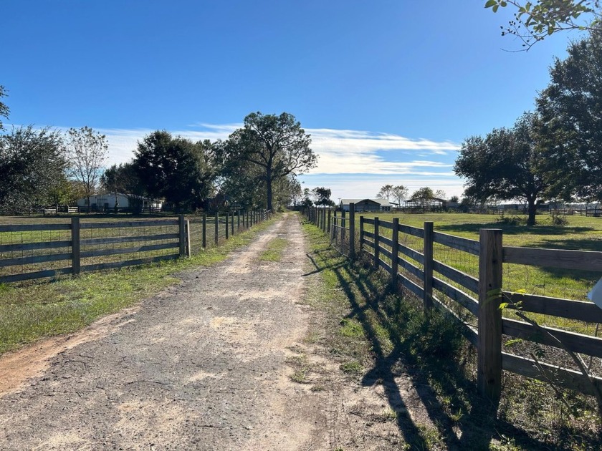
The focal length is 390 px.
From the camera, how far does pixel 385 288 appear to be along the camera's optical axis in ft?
24.4

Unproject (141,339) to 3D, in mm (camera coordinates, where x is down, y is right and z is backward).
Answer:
(1430, -1995, -4832)

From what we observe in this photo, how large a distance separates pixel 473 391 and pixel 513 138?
37428 mm

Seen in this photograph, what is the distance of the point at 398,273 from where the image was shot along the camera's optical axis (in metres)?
7.23

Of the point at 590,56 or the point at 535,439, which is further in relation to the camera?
the point at 590,56

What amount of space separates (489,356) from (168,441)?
106 inches

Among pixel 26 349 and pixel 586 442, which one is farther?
pixel 26 349

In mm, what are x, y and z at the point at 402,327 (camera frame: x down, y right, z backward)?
(1385, 1375, -5238)

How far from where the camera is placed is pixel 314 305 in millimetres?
6629

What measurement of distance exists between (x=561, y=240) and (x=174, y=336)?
20.1m

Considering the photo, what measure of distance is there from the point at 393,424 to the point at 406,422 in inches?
4.3

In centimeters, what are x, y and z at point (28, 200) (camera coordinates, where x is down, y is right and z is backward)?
(-96, -1059, -1500)

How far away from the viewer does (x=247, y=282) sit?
8.52 m

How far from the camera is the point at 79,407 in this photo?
10.4 ft

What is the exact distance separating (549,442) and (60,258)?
349 inches

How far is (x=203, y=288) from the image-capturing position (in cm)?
793

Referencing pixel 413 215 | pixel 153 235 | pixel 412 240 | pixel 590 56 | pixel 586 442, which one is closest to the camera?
pixel 586 442

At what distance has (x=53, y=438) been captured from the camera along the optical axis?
276 centimetres

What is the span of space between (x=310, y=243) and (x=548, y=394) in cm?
1449

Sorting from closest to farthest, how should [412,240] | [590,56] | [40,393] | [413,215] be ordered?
[40,393] → [412,240] → [590,56] → [413,215]

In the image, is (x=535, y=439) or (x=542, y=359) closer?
(x=535, y=439)

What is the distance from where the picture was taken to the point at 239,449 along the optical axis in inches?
105

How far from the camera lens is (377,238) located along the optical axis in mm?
9000
